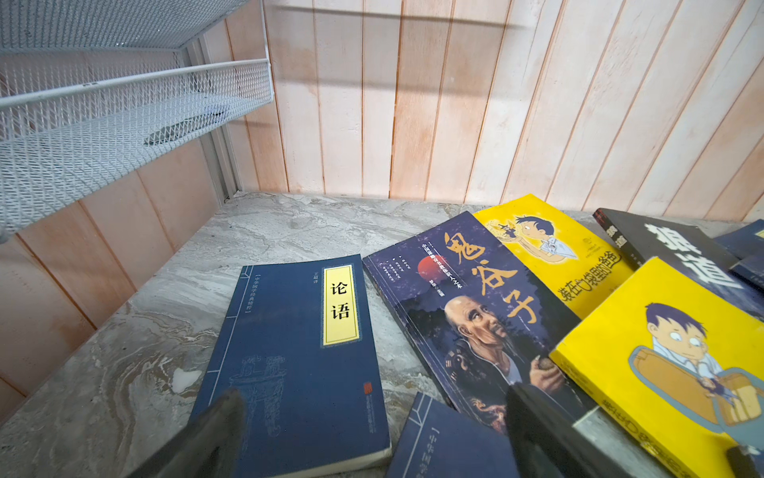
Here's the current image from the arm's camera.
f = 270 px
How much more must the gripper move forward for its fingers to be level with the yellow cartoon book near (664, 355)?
7.8 cm ahead.
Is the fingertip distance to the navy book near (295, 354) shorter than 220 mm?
yes
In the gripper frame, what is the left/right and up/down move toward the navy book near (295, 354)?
The alignment correction needed for the navy book near (295, 354) in the gripper frame is 6.3 cm to the left and 8.1 cm down.
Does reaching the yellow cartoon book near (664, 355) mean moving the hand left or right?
Right for the yellow cartoon book near (664, 355).
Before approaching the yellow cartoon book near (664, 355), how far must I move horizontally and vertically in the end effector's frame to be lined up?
Move 21.4 cm to the right and 6.9 cm down.
